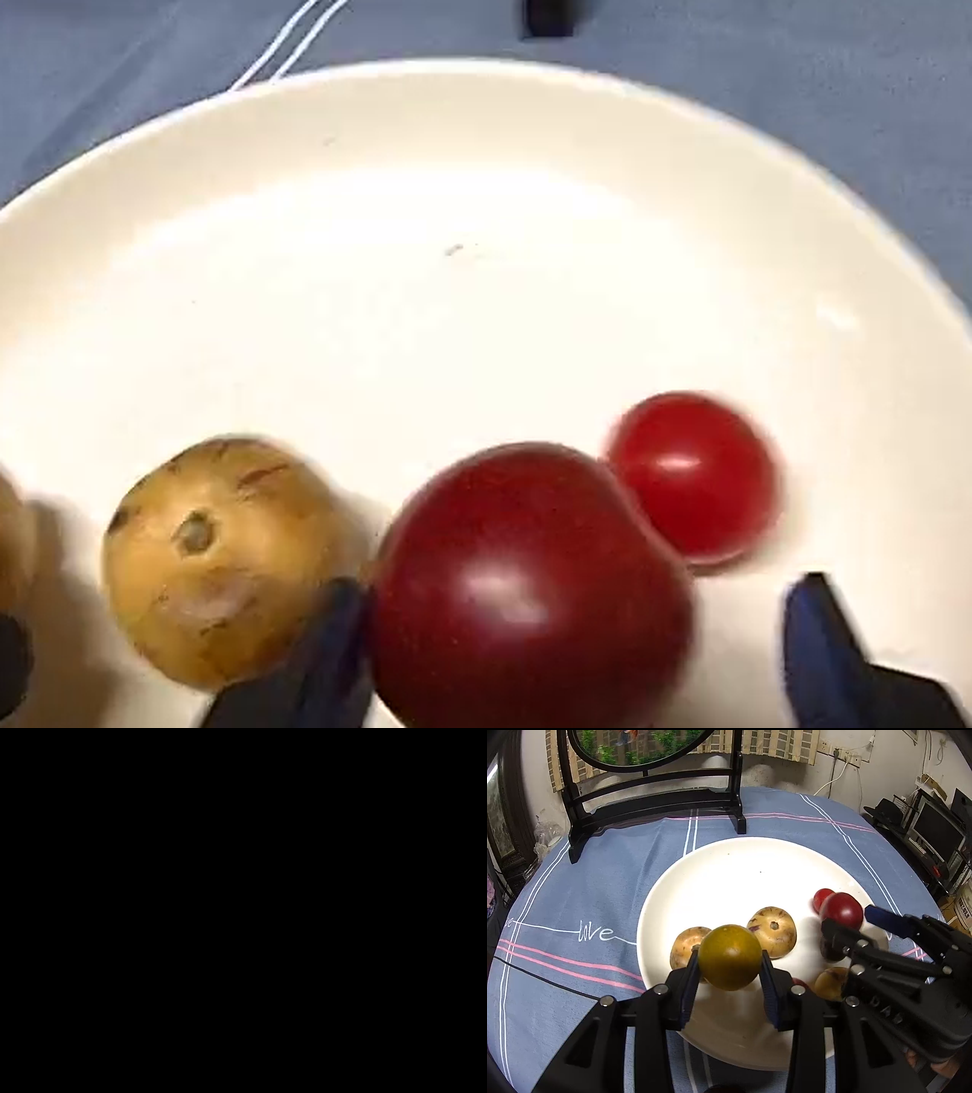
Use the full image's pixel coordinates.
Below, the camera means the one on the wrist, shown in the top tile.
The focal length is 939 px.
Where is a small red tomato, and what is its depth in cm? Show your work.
Location: (697, 471)
Endpoints: (648, 397), (757, 549)
Apparent size = √((757 - 648)² + (549 - 397)²) = 187 px
Physical size ≈ 3.3 cm
Distance from the camera = focal length × physical size / apparent size = 939 × 3.3 / 187 = 16.6 cm
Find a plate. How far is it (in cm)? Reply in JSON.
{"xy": [367, 222], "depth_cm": 22.9}
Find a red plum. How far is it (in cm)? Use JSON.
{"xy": [529, 602], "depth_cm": 10.4}
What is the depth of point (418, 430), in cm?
19.4
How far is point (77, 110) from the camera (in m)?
0.287
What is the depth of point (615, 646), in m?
0.105
